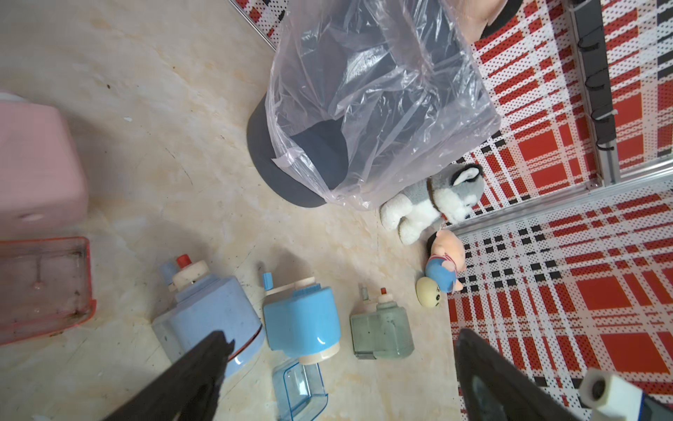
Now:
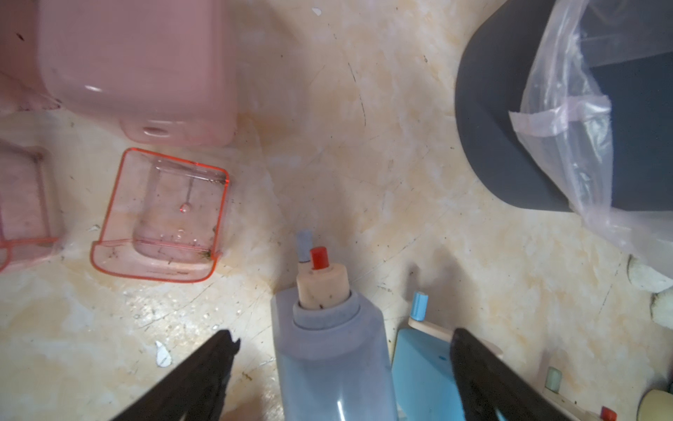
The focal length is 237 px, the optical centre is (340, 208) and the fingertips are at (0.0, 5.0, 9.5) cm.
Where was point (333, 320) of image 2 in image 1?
[203, 284]
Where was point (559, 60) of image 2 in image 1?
[277, 135]
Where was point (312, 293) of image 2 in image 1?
[185, 277]
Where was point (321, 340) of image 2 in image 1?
[197, 296]
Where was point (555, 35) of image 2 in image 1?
[271, 126]
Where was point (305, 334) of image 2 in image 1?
[186, 300]
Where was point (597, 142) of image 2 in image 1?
[307, 164]
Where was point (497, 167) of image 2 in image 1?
[286, 188]
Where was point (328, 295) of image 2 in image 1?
[196, 274]
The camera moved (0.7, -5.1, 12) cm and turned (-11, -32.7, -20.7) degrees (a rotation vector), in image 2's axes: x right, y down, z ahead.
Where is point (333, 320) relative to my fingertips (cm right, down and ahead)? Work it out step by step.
In image 1: (203, 284)
Lens distortion: small
With the camera's turn undone = (203, 284) rotated by (11, 32.7, 20.7) degrees = (343, 207)
Parallax in y = 207 − 320 = -113 px
Pixels from centre = 207 − 208 = -1 px
Depth = (focal length × move down − pixels from centre × move ahead) ÷ parallax = (237 × (-5.1) − (-1) × 12) ÷ (-113) = (-1208.7 − (-12)) ÷ (-113) = -1196.7 ÷ (-113) = 10.6 cm
Right of the camera ≈ -0.3 cm
Down from the camera ≈ 4.7 cm
Offset = (right, down, depth) − fingertips = (-0.3, 4.7, 10.6) − (0.0, 5.0, 9.5) = (-0.3, -0.3, 1.1) cm
Would closing now pinch that exact spot? maybe
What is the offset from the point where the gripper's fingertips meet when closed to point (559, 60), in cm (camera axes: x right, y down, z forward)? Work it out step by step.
In image 1: (277, 135)
Lens distortion: small
With the camera's turn undone = (277, 135) rotated by (11, 32.7, 20.7) degrees = (459, 82)
Parallax in x = 459 − 559 = -100 px
Pixels from centre = 459 − 340 = 119 px
Depth = (focal length × move right − pixels from centre × move ahead) ÷ parallax = (237 × 0.7 − 119 × 12) ÷ (-100) = (165.9 − 1428) ÷ (-100) = -1262.1 ÷ (-100) = 12.6 cm
Right of the camera ≈ 11.7 cm
Down from the camera ≈ -7.3 cm
Offset = (right, down, depth) − fingertips = (11.7, -7.3, 12.6) − (0.0, 5.0, 9.5) = (11.7, -12.3, 3.1) cm
Would closing now pinch that exact spot? no
